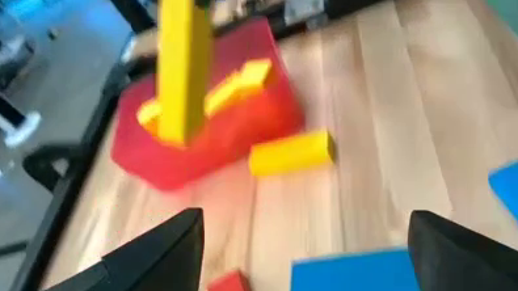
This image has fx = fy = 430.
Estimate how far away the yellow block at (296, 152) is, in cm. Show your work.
Real span ≈ 7.8 cm
Edge pixels: (249, 162), (333, 145)
Apparent span = sqrt((333 - 249)^2 + (162 - 145)^2) = 86 px
Depth = focal length * real span / apparent span = 430 * 7.8 / 86 = 39.0 cm
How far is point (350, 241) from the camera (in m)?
0.310
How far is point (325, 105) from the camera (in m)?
0.419
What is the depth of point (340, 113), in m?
0.402
